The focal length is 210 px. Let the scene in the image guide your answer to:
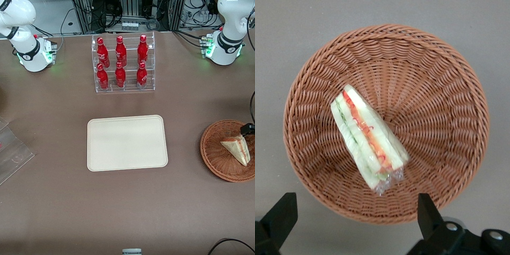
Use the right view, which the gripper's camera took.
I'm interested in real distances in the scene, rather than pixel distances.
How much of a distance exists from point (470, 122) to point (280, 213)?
0.27 m

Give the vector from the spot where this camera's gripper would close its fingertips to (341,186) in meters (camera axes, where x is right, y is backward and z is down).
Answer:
(-0.051, -0.181, 0.044)

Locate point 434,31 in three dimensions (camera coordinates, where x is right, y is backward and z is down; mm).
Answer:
(79, -317, -146)

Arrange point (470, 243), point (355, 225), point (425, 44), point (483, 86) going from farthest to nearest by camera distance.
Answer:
point (355, 225)
point (483, 86)
point (425, 44)
point (470, 243)

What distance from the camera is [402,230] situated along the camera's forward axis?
39.2 cm

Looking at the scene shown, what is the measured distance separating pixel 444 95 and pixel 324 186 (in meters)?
0.24

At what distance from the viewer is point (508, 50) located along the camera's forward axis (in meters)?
0.33

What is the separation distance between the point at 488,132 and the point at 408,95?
4.91 inches

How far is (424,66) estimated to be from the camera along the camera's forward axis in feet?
1.01

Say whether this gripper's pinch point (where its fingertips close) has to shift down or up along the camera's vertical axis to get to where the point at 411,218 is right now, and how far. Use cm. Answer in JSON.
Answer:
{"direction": "down", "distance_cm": 9.1}

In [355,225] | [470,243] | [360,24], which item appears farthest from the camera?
[355,225]

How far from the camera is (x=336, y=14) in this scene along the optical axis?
30.8 centimetres

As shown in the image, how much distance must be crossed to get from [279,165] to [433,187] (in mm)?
270

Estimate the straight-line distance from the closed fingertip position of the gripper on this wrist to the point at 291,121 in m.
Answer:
0.18

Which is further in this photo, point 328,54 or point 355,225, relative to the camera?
point 355,225

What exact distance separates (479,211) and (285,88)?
1.342 feet

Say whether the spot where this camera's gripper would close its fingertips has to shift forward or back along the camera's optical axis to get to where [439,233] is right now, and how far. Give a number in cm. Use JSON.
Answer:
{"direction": "back", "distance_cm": 6.2}

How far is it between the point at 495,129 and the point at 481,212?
6.26 inches

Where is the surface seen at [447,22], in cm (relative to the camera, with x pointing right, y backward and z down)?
(9.8, -31.5, -15.8)

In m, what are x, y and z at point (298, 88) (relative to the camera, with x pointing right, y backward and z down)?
(-0.113, -0.275, -0.053)

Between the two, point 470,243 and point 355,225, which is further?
point 355,225

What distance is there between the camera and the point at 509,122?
35.1 cm

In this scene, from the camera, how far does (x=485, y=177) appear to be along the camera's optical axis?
37.2cm

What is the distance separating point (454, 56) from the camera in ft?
0.89

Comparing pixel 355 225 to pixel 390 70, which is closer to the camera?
pixel 390 70

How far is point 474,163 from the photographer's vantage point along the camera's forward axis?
0.30 meters

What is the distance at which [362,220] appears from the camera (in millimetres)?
323
